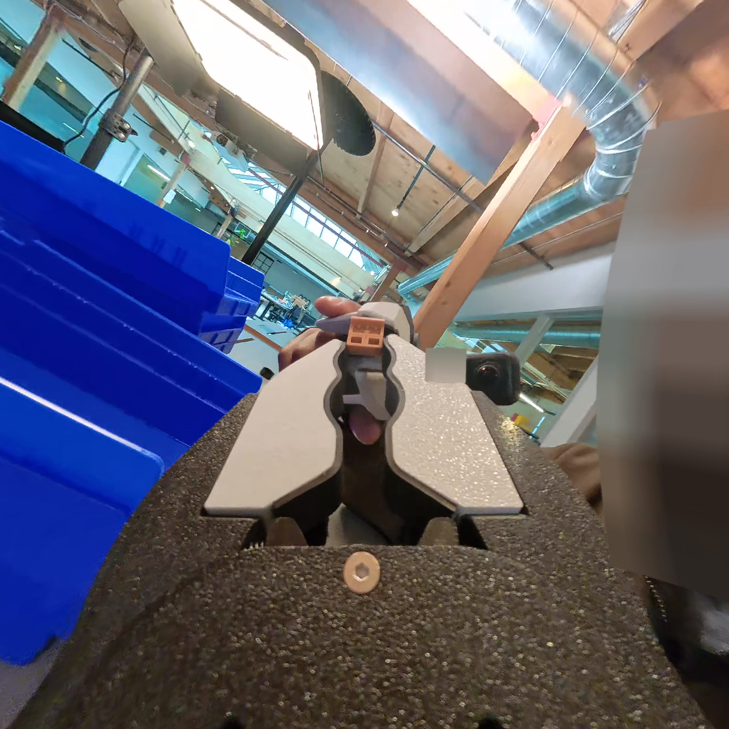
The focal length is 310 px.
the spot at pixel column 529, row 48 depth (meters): 1.41
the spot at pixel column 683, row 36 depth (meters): 1.58
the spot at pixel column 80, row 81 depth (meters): 4.99
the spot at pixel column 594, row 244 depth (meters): 3.11
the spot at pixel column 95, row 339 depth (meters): 0.30
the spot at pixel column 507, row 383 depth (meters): 0.25
